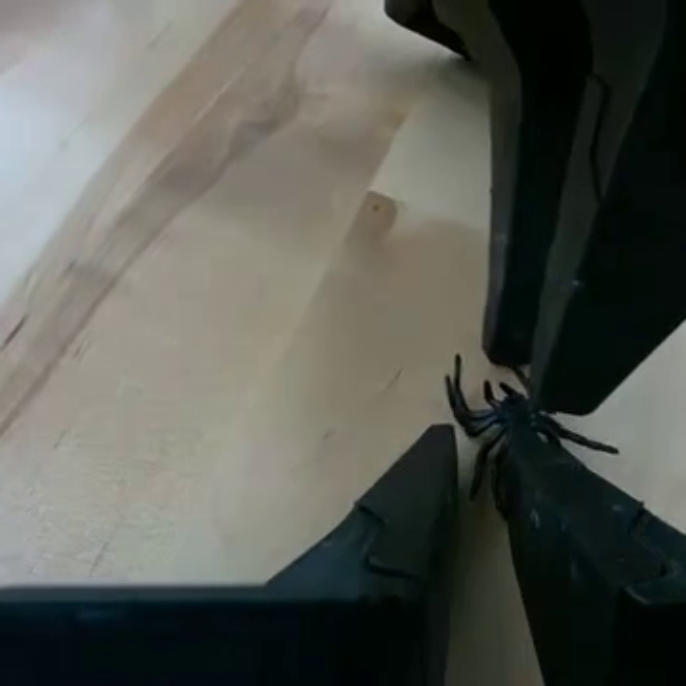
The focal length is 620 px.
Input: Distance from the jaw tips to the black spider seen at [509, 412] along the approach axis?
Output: Roughly 0.012 metres.
